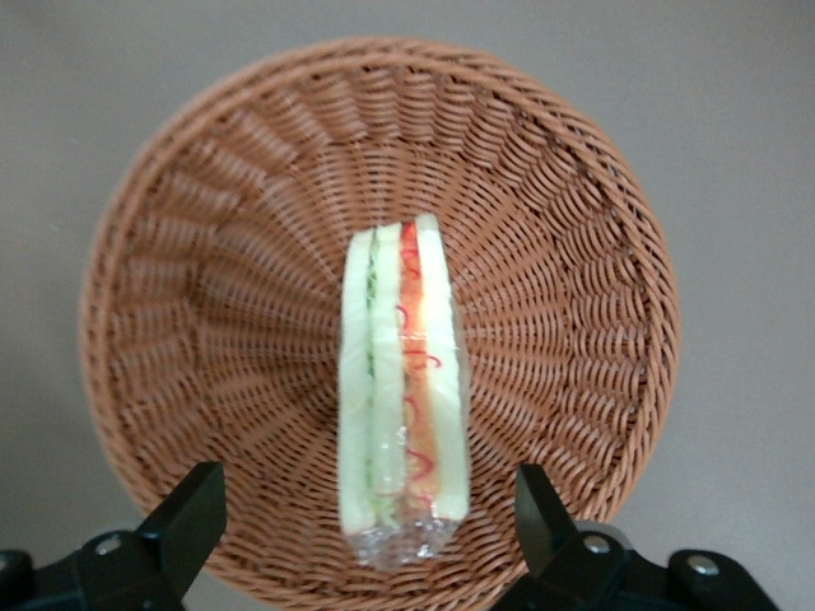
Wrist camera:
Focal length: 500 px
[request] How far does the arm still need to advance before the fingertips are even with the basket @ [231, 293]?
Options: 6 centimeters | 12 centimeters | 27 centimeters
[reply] 12 centimeters
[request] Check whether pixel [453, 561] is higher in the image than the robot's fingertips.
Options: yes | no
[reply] no
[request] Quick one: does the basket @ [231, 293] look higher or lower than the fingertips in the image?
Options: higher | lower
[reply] higher
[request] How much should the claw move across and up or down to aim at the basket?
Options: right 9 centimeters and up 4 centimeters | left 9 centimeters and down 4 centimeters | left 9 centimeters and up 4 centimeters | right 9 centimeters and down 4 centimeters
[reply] left 9 centimeters and up 4 centimeters
